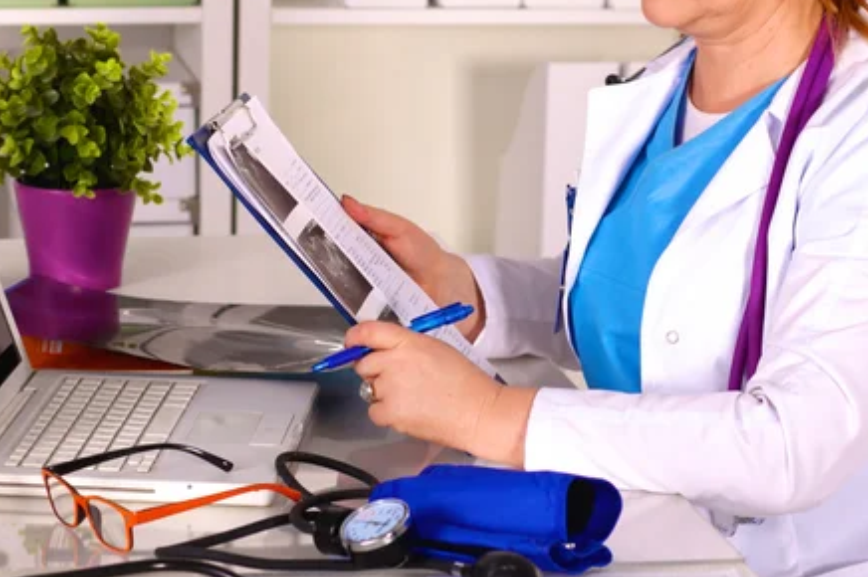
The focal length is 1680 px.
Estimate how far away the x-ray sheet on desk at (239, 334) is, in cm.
159.2
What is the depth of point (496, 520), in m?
1.125
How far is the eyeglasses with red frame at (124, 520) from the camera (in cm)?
121.5
